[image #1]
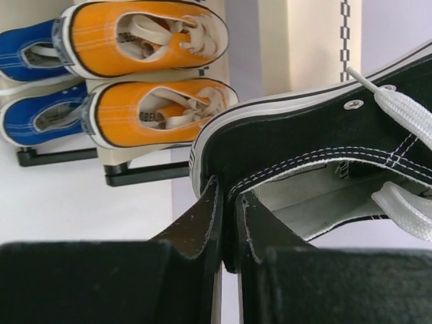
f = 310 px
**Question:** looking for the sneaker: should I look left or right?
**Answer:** left

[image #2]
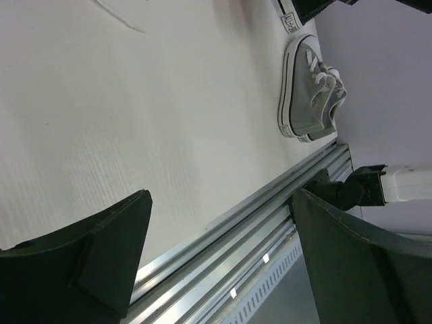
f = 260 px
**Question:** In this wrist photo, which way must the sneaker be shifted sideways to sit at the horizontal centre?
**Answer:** left

